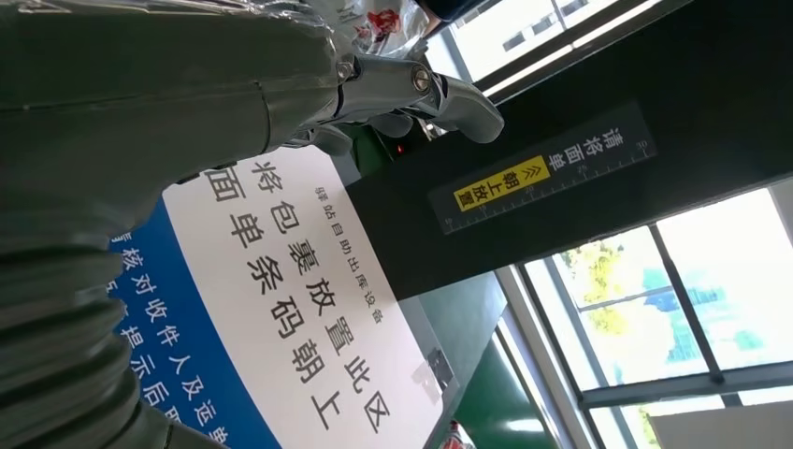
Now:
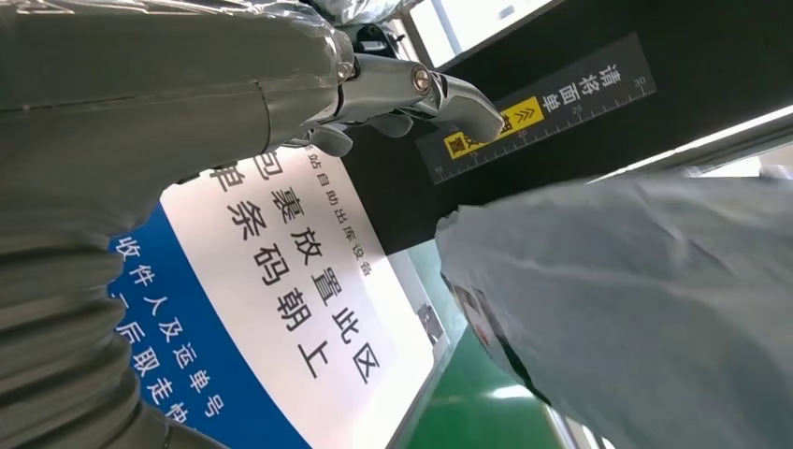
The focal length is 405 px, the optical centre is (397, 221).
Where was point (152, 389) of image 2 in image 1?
hidden
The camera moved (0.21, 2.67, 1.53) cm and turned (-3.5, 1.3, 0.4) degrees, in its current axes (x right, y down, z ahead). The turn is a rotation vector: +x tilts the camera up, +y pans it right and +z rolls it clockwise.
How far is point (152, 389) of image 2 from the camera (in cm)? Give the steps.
Match in image 1: hidden, so can't triangulate
Estimated depth ≈ 23.7 cm
